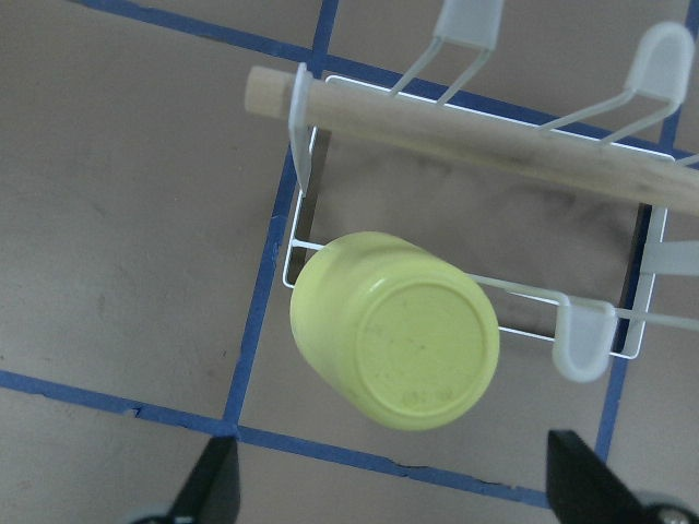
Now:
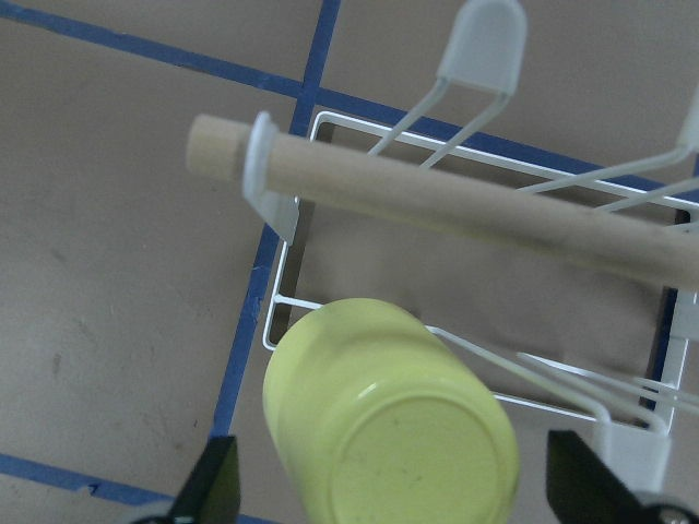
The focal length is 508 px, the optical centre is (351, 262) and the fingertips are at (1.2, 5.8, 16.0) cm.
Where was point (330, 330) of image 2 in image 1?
[348, 250]
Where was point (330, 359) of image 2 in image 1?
[349, 267]
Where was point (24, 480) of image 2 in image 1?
[76, 405]
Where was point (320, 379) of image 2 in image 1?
[343, 280]
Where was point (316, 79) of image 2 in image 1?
[324, 46]
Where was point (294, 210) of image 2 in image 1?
[309, 162]
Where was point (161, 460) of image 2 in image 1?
[195, 385]
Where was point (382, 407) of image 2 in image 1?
[394, 291]
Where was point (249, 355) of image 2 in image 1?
[270, 293]
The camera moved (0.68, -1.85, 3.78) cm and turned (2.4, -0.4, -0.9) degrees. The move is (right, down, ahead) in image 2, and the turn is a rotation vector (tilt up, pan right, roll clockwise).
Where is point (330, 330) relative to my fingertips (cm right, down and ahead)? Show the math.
Same point in image 1: (348, 250)
Lens distortion: small
Without the rotation = (348, 250) rotated by (-2.4, 0.4, 0.9) degrees = (352, 271)
Disparity in y = 271 − 330 = -59 px
Pixels from centre = 271 − 262 = 9 px
Depth = (focal length × move down − pixels from centre × move ahead) / disparity = (508 × (-1.85) − 9 × 3.78) / (-59) = (-939.8 − 34.02) / (-59) = -973.82 / (-59) = 16.5 cm
Right of the camera = (x − centre x) × depth / focal length = (330 − 351) × 16.5 / 508 = -0.7 cm
Down from the camera = (y − centre y) × depth / focal length = (330 − 262) × 16.5 / 508 = 2.2 cm
From the fingertips = (right, down, depth) − fingertips = (-0.7, 2.2, 16.5) − (1.2, 5.8, 16.0) = (-1.9, -3.6, 0.5) cm
If I closed now, would that point be between the fingertips? no
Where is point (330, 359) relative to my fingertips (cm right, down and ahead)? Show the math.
Same point in image 1: (349, 267)
Lens distortion: small
Without the rotation = (349, 267) rotated by (-2.4, 0.4, 0.9) degrees = (352, 288)
Disparity in y = 288 − 359 = -71 px
Pixels from centre = 288 − 262 = 26 px
Depth = (focal length × move down − pixels from centre × move ahead) / disparity = (508 × (-1.85) − 26 × 3.78) / (-71) = (-939.8 − 98.28) / (-71) = -1038.08 / (-71) = 14.6 cm
Right of the camera = (x − centre x) × depth / focal length = (330 − 351) × 14.6 / 508 = -0.6 cm
Down from the camera = (y − centre y) × depth / focal length = (359 − 262) × 14.6 / 508 = 2.8 cm
From the fingertips = (right, down, depth) − fingertips = (-0.6, 2.8, 14.6) − (1.2, 5.8, 16.0) = (-1.8, -3.0, -1.4) cm
If I closed now, would that point be between the fingertips? no
